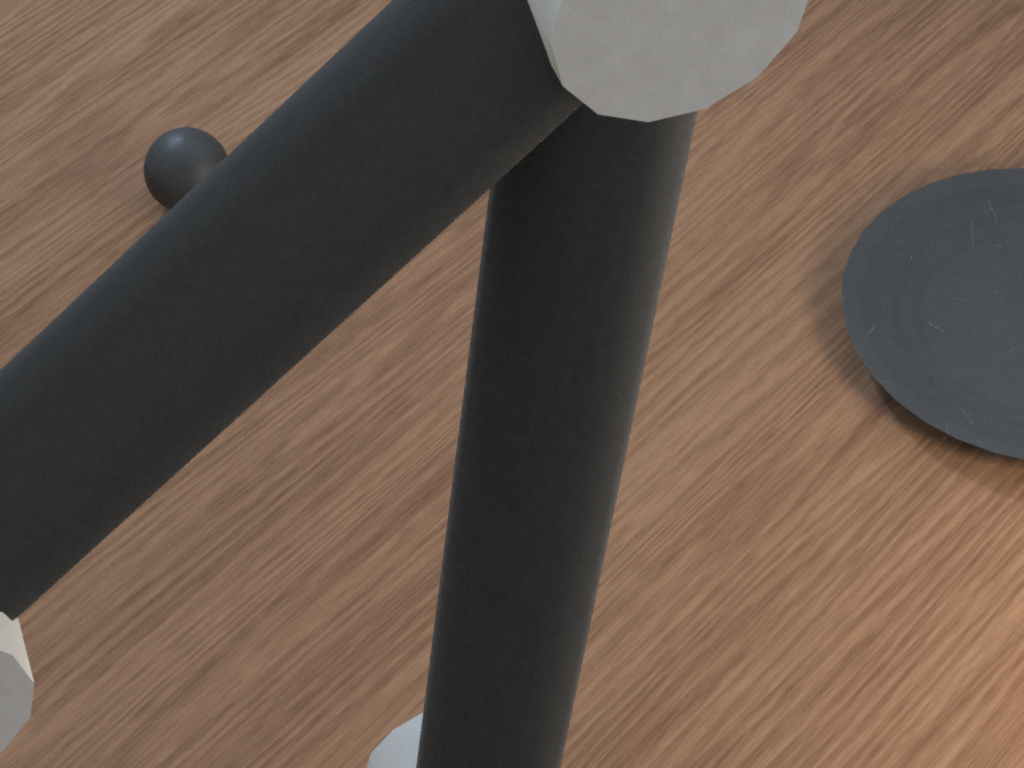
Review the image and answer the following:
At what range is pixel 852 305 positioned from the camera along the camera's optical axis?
1.44 m

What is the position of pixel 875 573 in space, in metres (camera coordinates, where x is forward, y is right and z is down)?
(1.321, 0.211, 0.110)

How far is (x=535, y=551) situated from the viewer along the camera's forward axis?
82.6 centimetres

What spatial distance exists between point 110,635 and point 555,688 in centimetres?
46.9

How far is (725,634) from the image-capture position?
1.29m

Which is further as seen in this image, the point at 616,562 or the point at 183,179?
the point at 183,179

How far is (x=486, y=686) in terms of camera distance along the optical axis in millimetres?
889

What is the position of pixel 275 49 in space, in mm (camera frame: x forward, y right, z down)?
(1631, -170, -240)

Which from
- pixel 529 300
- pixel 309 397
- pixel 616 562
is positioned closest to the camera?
pixel 529 300

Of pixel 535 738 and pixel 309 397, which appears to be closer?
pixel 535 738

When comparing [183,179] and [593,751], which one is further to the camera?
[183,179]

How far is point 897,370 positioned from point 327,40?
0.50 metres

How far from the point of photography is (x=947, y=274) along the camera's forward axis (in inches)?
58.01

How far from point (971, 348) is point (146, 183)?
1.791ft

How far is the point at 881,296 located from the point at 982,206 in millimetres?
111

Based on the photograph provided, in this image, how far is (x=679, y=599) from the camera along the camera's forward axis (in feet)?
4.30

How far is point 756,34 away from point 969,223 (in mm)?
874

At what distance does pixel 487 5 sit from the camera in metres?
0.64

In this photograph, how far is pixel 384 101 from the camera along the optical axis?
65.2cm

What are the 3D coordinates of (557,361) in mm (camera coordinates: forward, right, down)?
(754, 15, -7)

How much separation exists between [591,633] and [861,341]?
26.9cm

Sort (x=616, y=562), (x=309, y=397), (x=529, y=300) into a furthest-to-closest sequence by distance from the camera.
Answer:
(x=309, y=397) > (x=616, y=562) > (x=529, y=300)

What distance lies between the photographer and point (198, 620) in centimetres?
130.3
